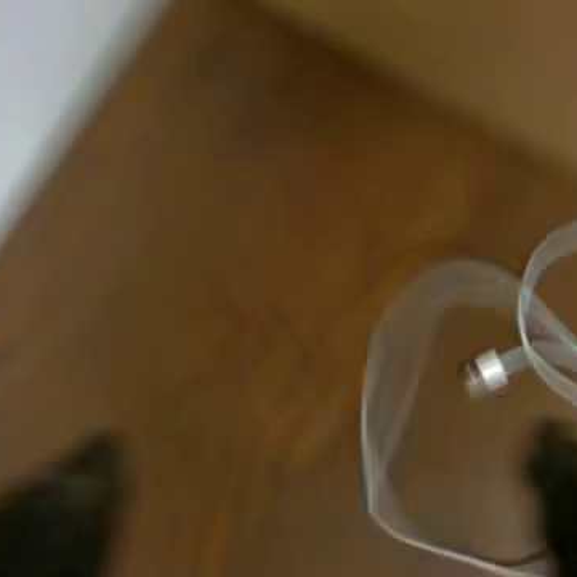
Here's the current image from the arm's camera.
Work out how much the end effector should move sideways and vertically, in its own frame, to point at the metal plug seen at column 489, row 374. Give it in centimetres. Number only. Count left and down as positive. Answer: (-12, 13)
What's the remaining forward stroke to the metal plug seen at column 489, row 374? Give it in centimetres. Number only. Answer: 22
